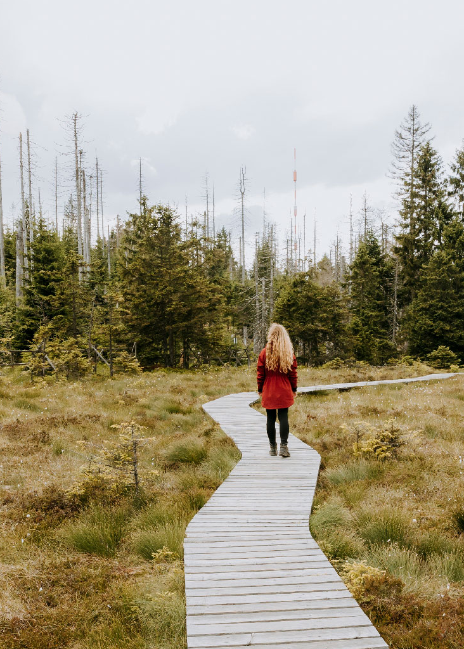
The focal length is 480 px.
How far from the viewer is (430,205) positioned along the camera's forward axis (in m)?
36.8

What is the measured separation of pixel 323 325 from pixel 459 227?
14.2m

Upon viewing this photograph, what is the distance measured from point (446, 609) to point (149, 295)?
18879mm

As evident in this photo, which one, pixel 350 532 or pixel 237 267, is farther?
pixel 237 267

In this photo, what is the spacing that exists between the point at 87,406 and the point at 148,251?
10.8m

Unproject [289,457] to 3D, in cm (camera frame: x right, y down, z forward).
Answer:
(104, 231, 861)

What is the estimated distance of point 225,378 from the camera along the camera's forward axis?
20.0 meters

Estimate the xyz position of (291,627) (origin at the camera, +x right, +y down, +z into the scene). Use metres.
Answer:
(0.47, 2.32, 3.90)

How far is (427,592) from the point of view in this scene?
4679 millimetres

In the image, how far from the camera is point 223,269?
48.9 m

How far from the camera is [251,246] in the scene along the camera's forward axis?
63.4 m

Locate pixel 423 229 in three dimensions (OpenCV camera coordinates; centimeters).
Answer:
(1529, -767, 3632)

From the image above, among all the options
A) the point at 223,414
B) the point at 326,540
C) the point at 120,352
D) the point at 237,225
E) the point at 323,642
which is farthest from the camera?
the point at 237,225

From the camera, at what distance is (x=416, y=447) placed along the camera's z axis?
9.10 meters

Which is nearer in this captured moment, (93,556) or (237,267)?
(93,556)

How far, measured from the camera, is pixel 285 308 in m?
28.9

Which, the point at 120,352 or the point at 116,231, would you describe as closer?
the point at 120,352

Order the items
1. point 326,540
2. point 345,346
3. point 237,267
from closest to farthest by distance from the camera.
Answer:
1. point 326,540
2. point 345,346
3. point 237,267

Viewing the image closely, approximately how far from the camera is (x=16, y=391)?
15.1 m

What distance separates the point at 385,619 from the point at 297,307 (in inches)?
962

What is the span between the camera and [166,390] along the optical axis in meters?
16.9

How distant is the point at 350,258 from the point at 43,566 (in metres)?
64.6

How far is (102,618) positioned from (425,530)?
3.81m
